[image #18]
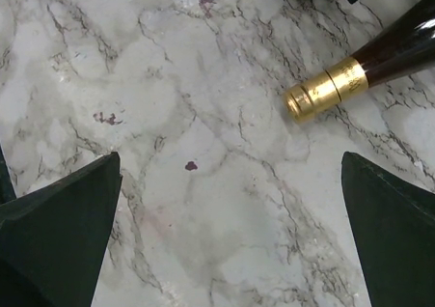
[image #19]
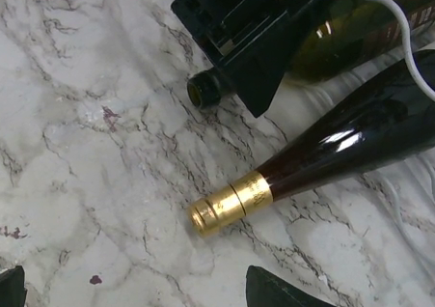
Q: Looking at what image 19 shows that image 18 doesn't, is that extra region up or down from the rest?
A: up
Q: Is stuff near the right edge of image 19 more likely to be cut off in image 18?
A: yes
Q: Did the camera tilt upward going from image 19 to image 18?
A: no
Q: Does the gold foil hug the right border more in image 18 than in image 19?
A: yes
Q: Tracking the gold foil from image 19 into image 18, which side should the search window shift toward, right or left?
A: right
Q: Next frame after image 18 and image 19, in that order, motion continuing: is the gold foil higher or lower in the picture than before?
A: lower
